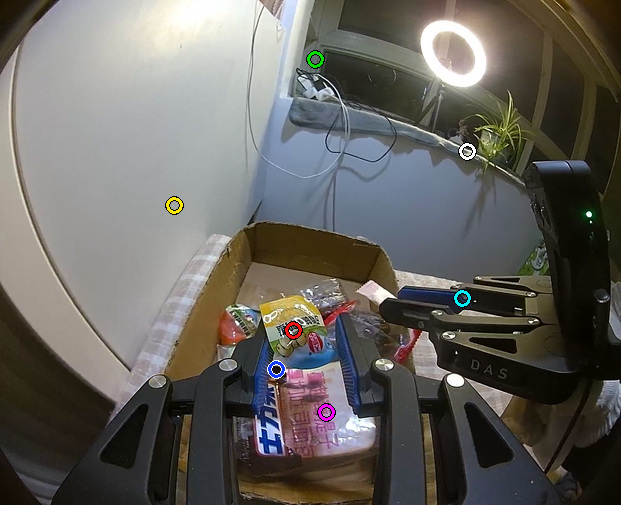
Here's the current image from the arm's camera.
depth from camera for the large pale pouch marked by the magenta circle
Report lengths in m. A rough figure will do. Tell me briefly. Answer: Approximately 0.14m.
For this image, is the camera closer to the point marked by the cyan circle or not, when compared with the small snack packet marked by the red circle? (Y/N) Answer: N
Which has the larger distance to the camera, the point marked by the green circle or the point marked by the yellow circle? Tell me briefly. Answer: The point marked by the green circle sits farther back.
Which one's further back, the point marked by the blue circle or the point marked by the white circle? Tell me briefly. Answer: That would be the point marked by the white circle.
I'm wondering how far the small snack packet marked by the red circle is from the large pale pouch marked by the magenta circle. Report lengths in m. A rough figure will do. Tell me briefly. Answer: About 0.09m, straight-line.
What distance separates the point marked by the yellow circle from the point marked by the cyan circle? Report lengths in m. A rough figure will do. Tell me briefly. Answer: Roughly 0.29m in a straight line.
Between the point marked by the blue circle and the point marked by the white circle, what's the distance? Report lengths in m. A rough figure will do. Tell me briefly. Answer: Just about 0.76m.
